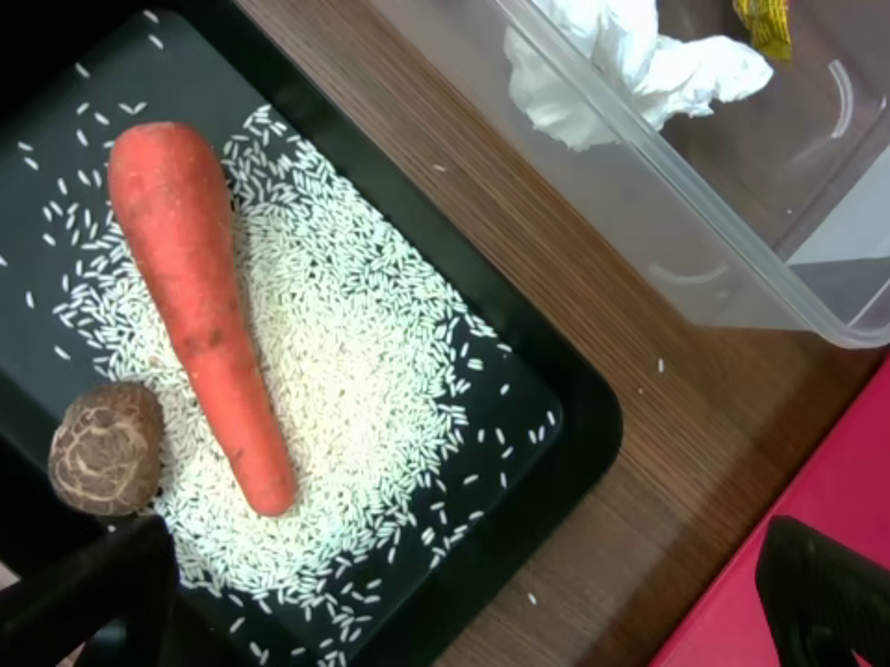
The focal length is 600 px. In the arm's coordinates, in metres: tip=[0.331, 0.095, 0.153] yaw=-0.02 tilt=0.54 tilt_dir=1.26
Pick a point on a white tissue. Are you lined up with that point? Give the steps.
White tissue: at (670, 75)
Going straight down, the gripper lands at: (405, 437)
Gap right in the picture ≈ 0.099 m
Gap up in the picture ≈ 0.145 m
Picture right, in the arm's axes = (cos(yaw), sin(yaw)) = (cos(-0.02), sin(-0.02)) = (1.000, -0.020)
Picture up, in the arm's axes = (-sin(yaw), cos(yaw)) = (0.020, 1.000)
Move = gap right × picture right + gap up × picture up = 0.099 × (1.000, -0.020) + 0.145 × (0.020, 1.000) = (0.102, 0.143) m
New position = tip + move = (0.331, 0.095) + (0.102, 0.143) = (0.433, 0.238) m
Length of the move = √(0.102² + 0.143²) = 0.176 m
Lined up (within 0.02 m)? 0.176 ≥ 0.02, so no
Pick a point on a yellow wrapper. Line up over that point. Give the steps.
Yellow wrapper: at (774, 34)
Going straight down, the gripper lands at: (405, 437)
Gap right in the picture ≈ 0.153 m
Gap up in the picture ≈ 0.173 m
Picture right, in the arm's axes = (cos(yaw), sin(yaw)) = (cos(-0.02), sin(-0.02)) = (1.000, -0.020)
Picture up, in the arm's axes = (-sin(yaw), cos(yaw)) = (0.020, 1.000)
Move = gap right × picture right + gap up × picture up = 0.153 × (1.000, -0.020) + 0.173 × (0.020, 1.000) = (0.156, 0.170) m
New position = tip + move = (0.331, 0.095) + (0.156, 0.170) = (0.487, 0.265) m
Length of the move = √(0.156² + 0.170²) = 0.231 m
Lined up to begin with (within 0.02 m)? 0.231 ≥ 0.02, so no
